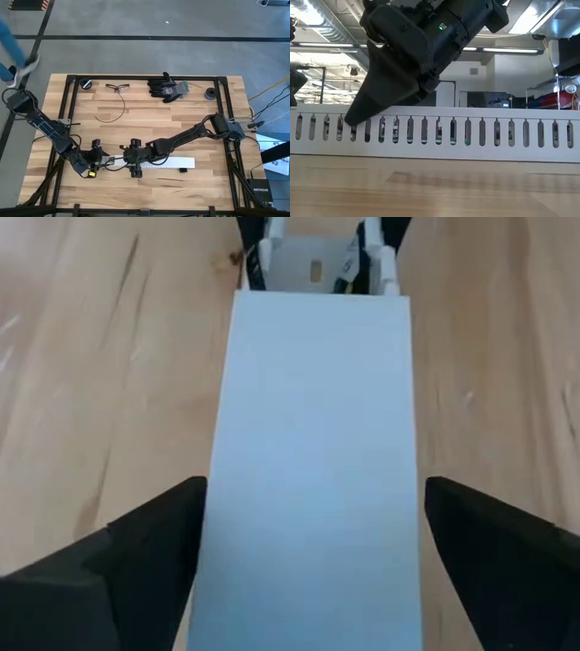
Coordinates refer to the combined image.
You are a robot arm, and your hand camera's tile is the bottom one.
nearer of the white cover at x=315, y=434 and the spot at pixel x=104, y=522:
The white cover at x=315, y=434
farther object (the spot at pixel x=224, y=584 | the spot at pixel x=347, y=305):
The spot at pixel x=347, y=305
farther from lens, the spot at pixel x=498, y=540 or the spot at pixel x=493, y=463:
The spot at pixel x=493, y=463
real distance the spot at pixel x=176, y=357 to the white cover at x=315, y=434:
0.09 metres
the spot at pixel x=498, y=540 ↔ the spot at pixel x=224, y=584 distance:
0.06 metres
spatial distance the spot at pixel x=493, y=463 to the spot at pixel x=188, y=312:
0.14 metres
